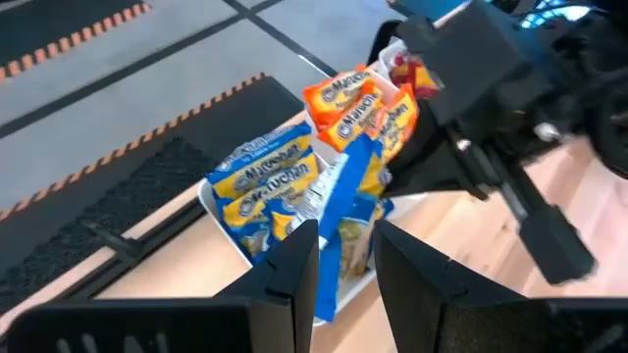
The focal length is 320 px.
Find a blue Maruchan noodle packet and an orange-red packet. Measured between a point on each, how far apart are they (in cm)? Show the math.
Blue Maruchan noodle packet: pixel (269, 153), depth ~ 35.9 cm
Orange-red packet: pixel (330, 96), depth ~ 42.0 cm
Gap across the image ~ 10.7 cm
Depth gap = 42.0 - 35.9 = 6.1 cm
Total distance = sqrt(gap across the image**2 + depth gap**2) = sqrt(10.7**2 + 6.1**2) = 12.3 cm
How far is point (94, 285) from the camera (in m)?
0.35
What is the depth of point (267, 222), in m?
0.34
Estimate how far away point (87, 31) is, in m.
1.78
